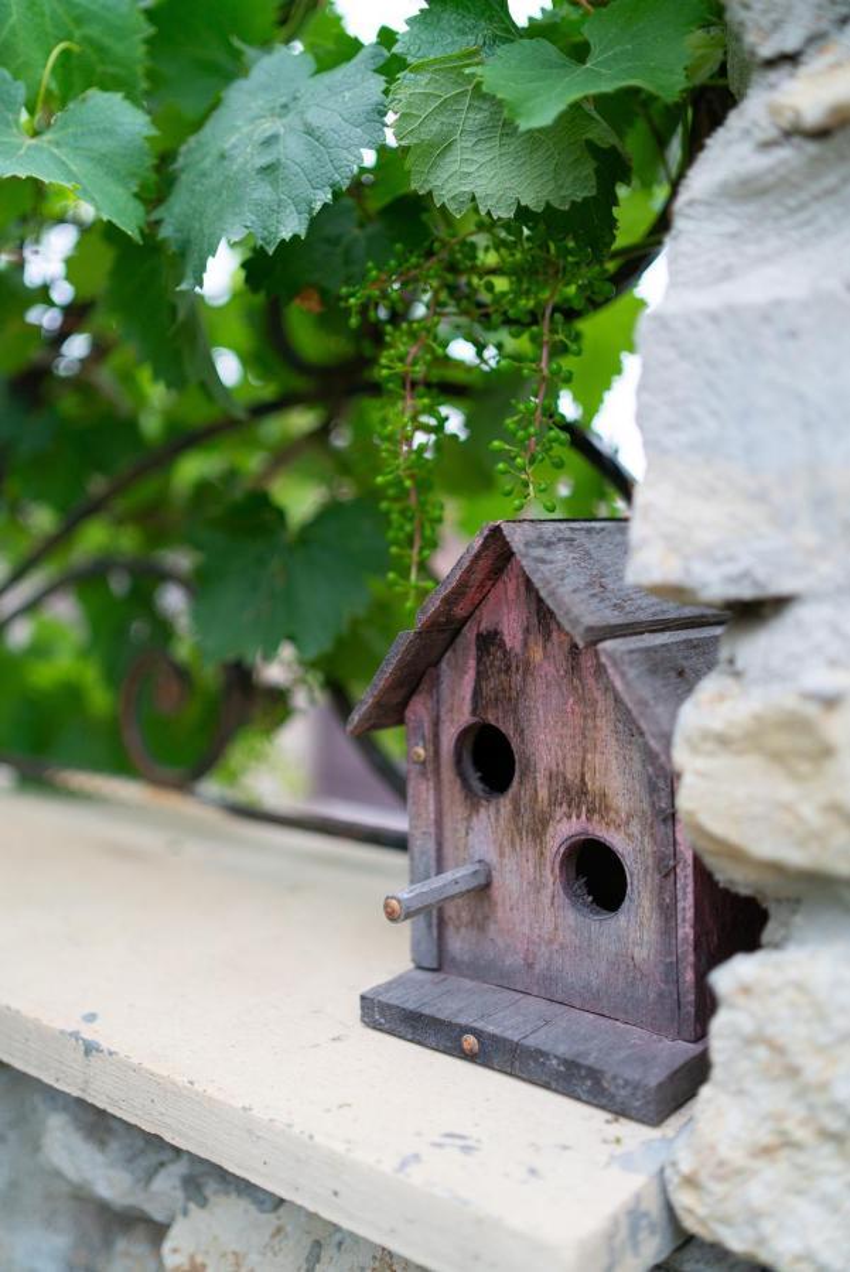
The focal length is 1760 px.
how long is the thing, the wooden birdhouse
Measure in centimetres.
Answer:
approx. 19.9 cm
Jaw opening for the wooden perch dowel in centimetres?
Answer:
approx. 0.9 cm
